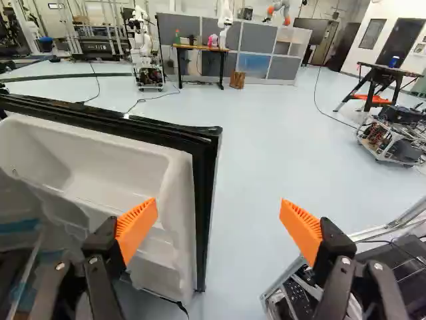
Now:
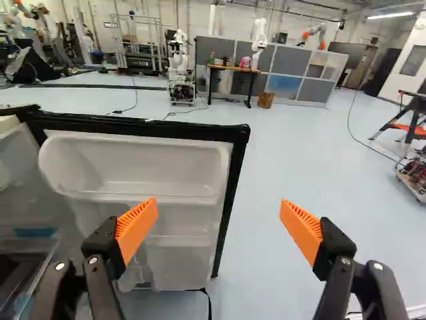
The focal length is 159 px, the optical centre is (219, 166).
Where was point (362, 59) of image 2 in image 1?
[325, 34]
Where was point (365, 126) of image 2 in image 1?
[330, 99]
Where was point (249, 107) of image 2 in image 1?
[222, 88]
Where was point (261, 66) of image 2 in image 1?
[230, 44]
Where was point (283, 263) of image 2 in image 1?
[266, 225]
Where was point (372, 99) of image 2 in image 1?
[335, 74]
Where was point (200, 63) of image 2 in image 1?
[165, 43]
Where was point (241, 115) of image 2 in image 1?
[215, 97]
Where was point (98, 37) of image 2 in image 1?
[43, 21]
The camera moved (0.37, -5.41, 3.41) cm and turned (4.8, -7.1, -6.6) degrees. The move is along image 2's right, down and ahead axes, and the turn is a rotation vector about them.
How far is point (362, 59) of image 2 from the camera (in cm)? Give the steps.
Same point in image 1: (325, 34)
Lens distortion: too large to triangulate
Estimated depth ~ 627.5 cm
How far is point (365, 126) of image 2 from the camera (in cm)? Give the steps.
Same point in image 1: (330, 99)
Lens distortion: small
Corrected for the turn = (330, 99) rotated by (-4.8, 7.1, 6.6) degrees = (365, 123)
Shift in y = 123 - 126 = -3 px, too small to triangulate
Estimated depth ~ 313.8 cm
